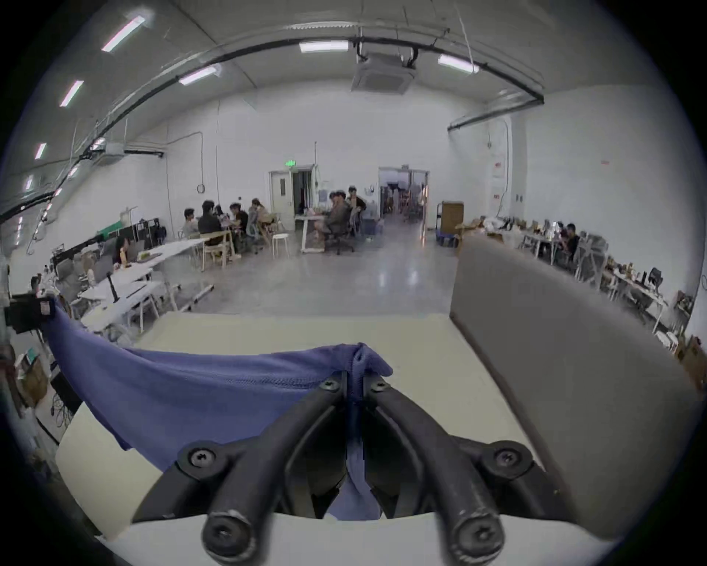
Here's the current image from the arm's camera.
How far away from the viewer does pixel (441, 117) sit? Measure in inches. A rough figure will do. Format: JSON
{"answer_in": 203}

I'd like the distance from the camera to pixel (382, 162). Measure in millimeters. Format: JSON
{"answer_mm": 5848}

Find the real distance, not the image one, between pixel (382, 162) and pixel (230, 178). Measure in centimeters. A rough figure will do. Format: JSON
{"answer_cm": 499}

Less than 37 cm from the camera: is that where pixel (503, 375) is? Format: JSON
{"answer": false}

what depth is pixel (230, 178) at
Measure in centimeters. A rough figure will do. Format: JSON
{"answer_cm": 559}

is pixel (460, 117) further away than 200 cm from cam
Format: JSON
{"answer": true}

